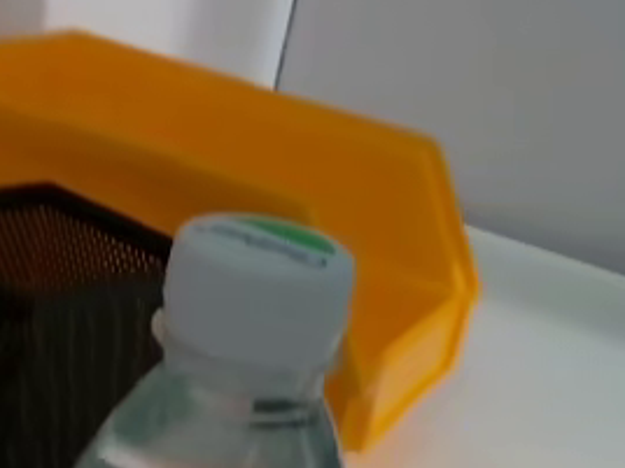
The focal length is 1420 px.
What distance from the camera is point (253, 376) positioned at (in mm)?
237

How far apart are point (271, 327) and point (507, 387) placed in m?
0.448

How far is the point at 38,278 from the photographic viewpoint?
47.0cm

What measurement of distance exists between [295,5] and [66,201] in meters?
0.533

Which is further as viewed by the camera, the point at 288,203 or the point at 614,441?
the point at 614,441

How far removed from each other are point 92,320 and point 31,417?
3.0 centimetres

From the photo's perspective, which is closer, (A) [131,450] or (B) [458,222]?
(A) [131,450]

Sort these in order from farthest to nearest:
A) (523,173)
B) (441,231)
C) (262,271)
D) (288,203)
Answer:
1. (523,173)
2. (441,231)
3. (288,203)
4. (262,271)

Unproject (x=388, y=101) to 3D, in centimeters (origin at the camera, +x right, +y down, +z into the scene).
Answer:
(5.1, -9.0, 96.1)

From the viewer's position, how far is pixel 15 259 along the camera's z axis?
0.465 metres

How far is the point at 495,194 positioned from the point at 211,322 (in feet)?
2.371

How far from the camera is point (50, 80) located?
24.76 inches

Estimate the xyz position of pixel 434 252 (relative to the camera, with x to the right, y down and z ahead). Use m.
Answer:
(0.051, 0.008, 0.591)

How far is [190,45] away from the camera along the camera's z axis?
0.853m

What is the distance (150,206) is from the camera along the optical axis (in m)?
0.499

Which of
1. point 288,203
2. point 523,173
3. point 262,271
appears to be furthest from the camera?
point 523,173

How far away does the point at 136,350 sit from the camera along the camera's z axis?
420mm

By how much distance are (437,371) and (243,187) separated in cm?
14.2

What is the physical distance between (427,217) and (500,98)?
1.167 ft

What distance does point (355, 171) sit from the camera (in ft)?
1.963

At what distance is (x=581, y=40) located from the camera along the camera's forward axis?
35.27 inches

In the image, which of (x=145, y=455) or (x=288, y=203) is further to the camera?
(x=288, y=203)

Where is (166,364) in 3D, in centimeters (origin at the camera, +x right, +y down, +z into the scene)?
(-2.5, 2.2, 24.6)
